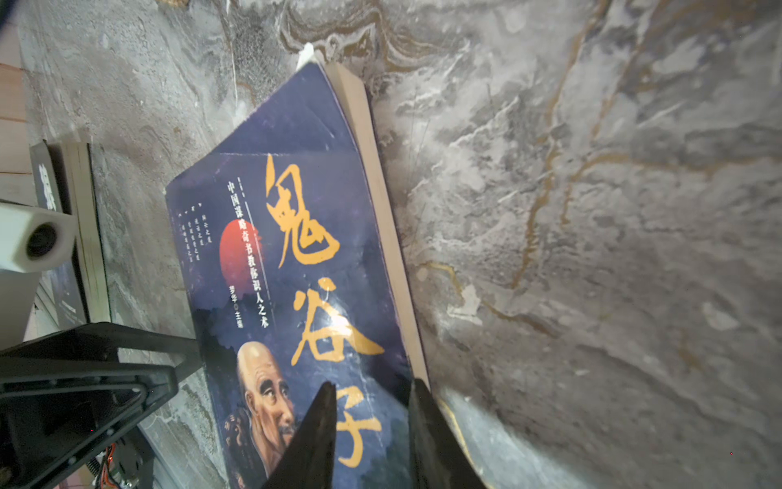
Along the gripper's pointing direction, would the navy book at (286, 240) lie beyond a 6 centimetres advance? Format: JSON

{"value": false}

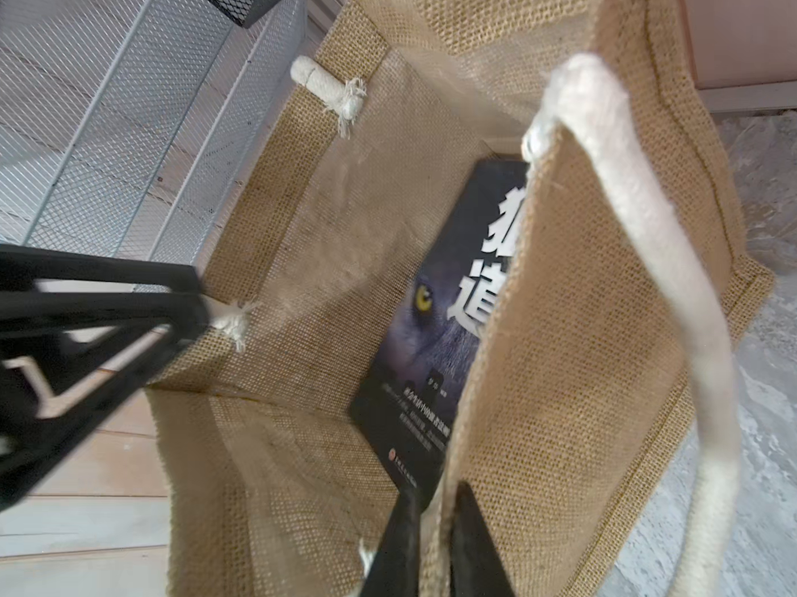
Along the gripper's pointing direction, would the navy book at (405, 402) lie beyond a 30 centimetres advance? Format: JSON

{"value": false}

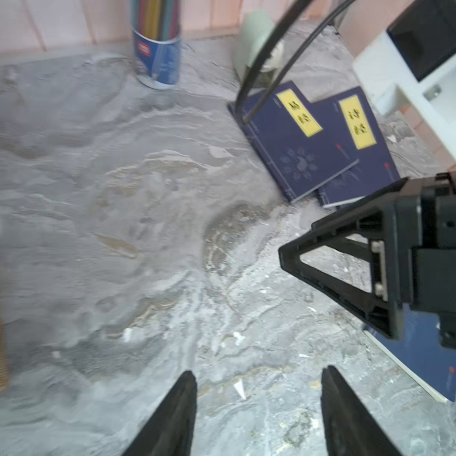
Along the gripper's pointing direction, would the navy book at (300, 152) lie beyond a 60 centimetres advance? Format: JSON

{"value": false}

